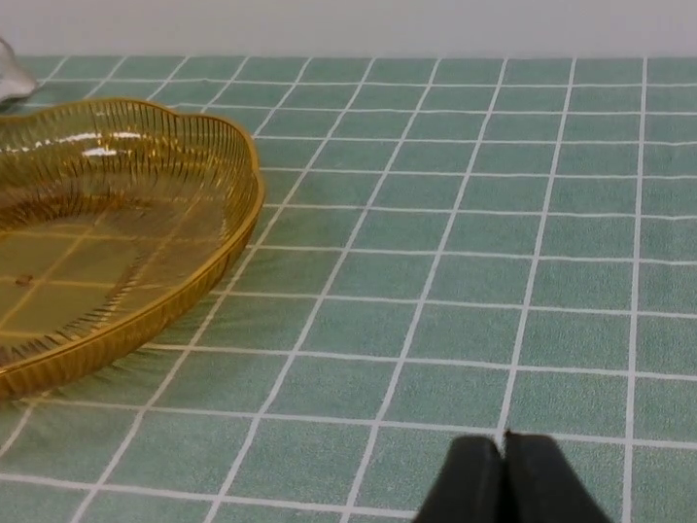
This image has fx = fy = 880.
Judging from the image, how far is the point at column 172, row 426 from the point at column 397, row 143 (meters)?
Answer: 0.24
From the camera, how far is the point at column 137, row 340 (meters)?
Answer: 0.40
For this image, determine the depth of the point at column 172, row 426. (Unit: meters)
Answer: 0.36
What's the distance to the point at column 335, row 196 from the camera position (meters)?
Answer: 0.49
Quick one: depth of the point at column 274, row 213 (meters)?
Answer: 0.49
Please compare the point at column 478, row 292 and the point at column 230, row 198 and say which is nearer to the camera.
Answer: point at column 478, row 292
